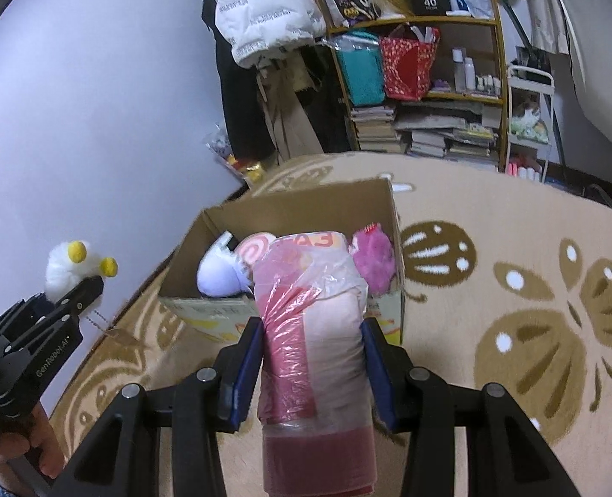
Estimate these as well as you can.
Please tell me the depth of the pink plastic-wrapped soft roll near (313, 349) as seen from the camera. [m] I'd say 0.102 meters.
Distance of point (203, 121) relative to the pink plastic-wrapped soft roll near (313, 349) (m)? Approximately 1.314 meters.
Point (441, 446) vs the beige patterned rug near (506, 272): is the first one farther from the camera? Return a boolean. false
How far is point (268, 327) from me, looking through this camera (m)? 0.113 meters.
